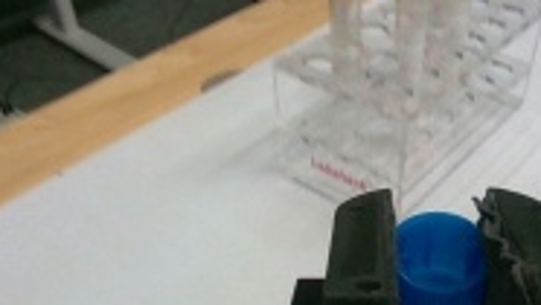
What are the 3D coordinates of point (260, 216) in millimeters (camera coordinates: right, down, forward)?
(-4, 35, 341)

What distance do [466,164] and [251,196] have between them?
5.03 inches

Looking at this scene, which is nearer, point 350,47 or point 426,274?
point 426,274

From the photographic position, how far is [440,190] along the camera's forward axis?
1.140 feet

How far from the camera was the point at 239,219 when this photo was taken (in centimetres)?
34.1

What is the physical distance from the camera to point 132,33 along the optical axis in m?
1.914

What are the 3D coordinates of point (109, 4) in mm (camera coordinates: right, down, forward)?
(-472, -440, 2080)

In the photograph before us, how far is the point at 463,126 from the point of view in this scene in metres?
0.394

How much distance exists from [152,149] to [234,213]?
79 millimetres

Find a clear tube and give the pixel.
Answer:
[437, 268]

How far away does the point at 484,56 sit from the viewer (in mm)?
329

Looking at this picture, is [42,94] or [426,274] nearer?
[426,274]

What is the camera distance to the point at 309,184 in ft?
1.166

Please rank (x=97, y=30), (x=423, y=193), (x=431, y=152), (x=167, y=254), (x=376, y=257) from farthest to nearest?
(x=97, y=30), (x=431, y=152), (x=423, y=193), (x=167, y=254), (x=376, y=257)

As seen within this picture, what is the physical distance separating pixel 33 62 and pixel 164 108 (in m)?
1.440

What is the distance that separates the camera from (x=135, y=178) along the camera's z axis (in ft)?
1.227

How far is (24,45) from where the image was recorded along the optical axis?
187.3 cm

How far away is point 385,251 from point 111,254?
0.864 ft
